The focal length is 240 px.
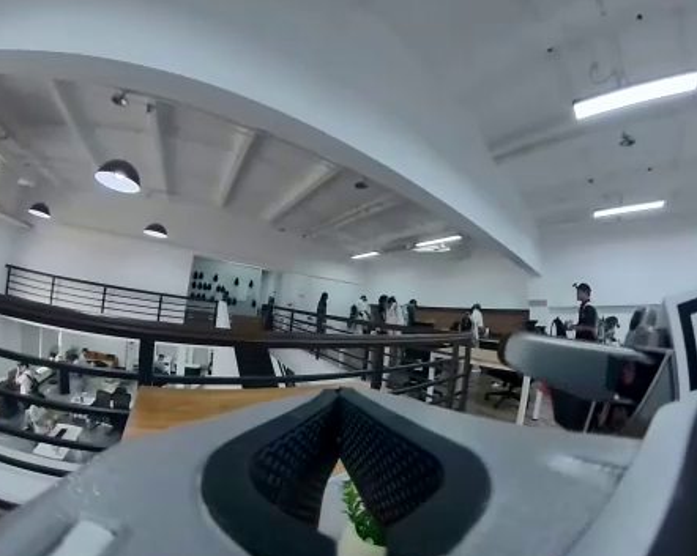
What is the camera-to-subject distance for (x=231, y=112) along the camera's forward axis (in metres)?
1.15

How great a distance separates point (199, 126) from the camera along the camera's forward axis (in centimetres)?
315.9

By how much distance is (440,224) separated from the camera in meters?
5.77

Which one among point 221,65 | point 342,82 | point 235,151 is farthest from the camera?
point 235,151

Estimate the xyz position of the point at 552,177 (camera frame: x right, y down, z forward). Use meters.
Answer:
(3.561, -1.735, 3.226)

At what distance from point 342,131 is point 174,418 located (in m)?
1.72

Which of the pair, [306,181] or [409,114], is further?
[306,181]

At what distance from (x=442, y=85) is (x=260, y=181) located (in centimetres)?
412.0

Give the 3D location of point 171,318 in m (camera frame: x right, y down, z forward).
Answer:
(-4.825, 1.143, 5.554)

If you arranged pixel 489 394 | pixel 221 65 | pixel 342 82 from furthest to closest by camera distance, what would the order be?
pixel 489 394 > pixel 342 82 > pixel 221 65

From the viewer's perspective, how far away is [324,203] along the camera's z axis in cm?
557.2

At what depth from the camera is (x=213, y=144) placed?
143.45 inches

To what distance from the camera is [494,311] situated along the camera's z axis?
5297 mm

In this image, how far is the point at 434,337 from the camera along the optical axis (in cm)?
195.4

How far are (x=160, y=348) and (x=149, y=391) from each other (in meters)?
6.67

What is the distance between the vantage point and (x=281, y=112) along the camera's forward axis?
117.8 cm

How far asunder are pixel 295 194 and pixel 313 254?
2.75 metres

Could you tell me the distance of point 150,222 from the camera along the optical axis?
16.234ft

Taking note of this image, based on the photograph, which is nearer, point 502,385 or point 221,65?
point 221,65

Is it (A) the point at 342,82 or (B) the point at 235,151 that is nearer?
(A) the point at 342,82

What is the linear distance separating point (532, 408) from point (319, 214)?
603.4 centimetres

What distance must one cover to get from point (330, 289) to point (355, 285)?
972 millimetres

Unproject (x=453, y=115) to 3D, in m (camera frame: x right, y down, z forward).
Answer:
(1.286, -1.972, 2.430)
